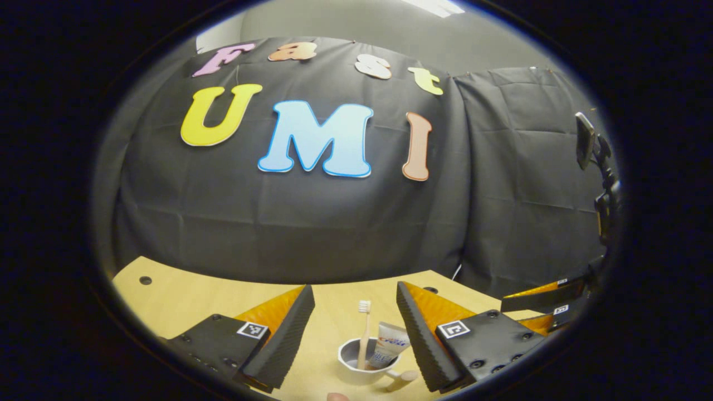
the spot at column 425, row 102–the spot at column 503, row 255 distance (centimeters): 106
the spot at column 503, row 255 vs the spot at column 274, row 136 closest: spot at column 274, row 136
farther one between the spot at column 425, row 102 and the spot at column 245, row 164: spot at column 425, row 102
the spot at column 233, row 156 observed depth (centimeters): 50
spatial distance the spot at column 274, row 136 to the spot at column 245, row 164 (centimeters): 16
